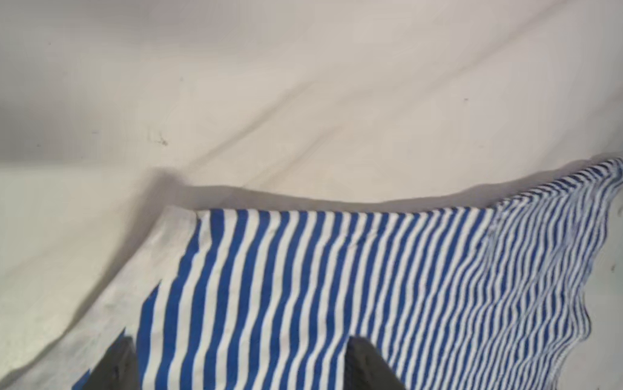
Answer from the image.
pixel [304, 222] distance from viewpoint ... 169 mm
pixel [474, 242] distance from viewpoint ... 247 mm
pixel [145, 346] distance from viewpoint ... 146 mm
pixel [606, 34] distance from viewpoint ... 266 mm
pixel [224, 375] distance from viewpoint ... 174 mm
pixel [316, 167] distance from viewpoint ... 165 mm
